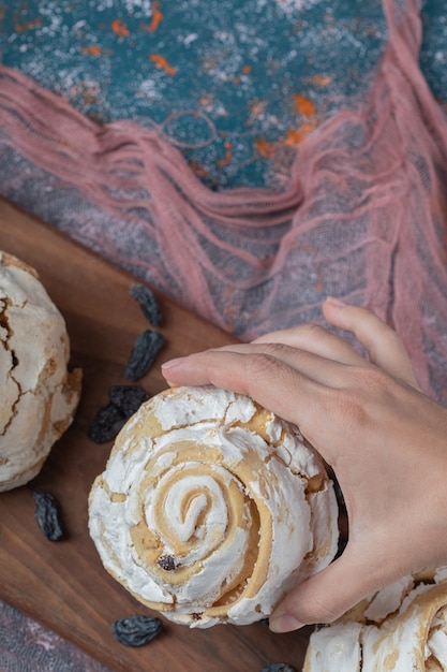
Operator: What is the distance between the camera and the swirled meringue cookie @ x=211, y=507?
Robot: approx. 485 millimetres
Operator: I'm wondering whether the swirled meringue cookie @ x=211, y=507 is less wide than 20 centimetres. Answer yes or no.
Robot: yes
